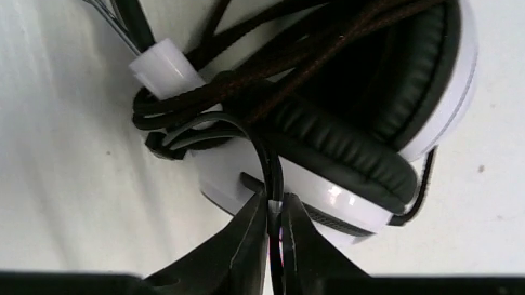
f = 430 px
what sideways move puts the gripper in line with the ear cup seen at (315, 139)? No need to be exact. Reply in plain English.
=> Something like 14 mm right.
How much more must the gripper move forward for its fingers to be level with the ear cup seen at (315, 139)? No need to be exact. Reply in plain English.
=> 13 mm more.
